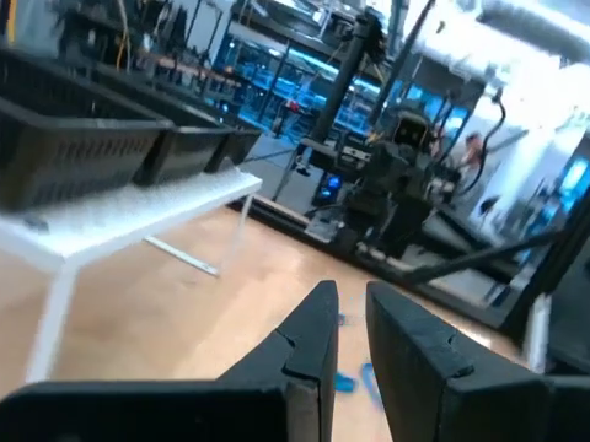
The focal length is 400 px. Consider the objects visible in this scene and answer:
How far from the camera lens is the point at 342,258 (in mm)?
765

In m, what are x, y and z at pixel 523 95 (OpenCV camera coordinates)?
(1.929, -1.067, 3.255)

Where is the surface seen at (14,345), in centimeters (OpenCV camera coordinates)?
(-20.4, 9.1, 29.7)

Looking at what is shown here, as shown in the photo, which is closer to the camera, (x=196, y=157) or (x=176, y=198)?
(x=176, y=198)

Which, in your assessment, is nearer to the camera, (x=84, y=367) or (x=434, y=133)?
(x=84, y=367)

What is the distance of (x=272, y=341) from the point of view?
70 millimetres

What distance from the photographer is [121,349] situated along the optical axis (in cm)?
33.5

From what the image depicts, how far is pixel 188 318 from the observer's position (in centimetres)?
41.0

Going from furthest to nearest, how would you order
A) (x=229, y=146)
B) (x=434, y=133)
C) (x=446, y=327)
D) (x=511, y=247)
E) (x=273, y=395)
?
1. (x=511, y=247)
2. (x=434, y=133)
3. (x=229, y=146)
4. (x=446, y=327)
5. (x=273, y=395)

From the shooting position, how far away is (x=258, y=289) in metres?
0.527

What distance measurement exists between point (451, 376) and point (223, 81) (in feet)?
14.286

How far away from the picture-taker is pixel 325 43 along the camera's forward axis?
380.6 cm

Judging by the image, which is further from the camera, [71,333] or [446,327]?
[71,333]

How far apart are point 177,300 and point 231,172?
0.150m

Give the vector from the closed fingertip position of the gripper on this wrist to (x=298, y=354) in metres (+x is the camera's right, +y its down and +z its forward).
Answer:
(-0.016, 0.002, -0.043)

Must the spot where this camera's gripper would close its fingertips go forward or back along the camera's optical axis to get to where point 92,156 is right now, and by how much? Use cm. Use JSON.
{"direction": "forward", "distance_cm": 10.6}

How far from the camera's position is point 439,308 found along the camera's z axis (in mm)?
737

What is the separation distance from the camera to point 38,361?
214 mm

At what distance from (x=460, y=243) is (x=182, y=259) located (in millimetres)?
864

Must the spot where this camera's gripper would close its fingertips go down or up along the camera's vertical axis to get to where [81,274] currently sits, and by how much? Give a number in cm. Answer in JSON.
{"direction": "down", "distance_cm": 3.3}

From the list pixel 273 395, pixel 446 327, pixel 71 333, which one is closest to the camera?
pixel 273 395

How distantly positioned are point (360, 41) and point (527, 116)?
109.94 inches

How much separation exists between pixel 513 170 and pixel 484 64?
934mm

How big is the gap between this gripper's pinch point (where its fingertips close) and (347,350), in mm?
392

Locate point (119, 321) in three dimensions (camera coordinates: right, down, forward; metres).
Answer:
(-0.158, 0.091, 0.366)

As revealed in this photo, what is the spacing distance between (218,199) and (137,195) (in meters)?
0.096

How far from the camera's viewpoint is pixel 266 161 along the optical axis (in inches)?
196.41
